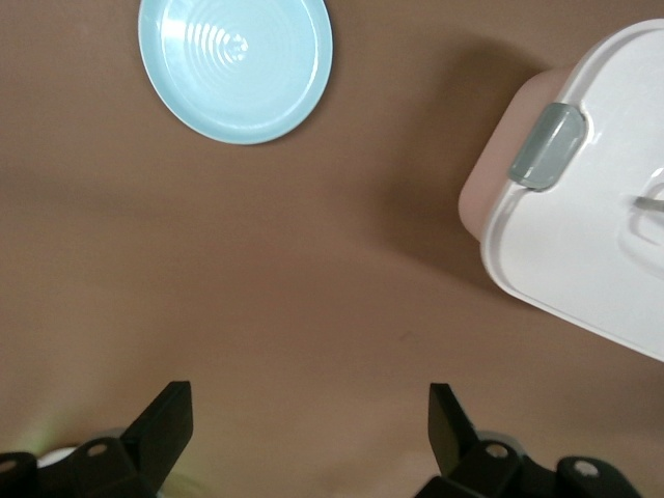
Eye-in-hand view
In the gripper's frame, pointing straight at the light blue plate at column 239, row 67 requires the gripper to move up.
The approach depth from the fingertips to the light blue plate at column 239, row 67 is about 26.3 cm.
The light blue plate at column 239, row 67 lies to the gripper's left.
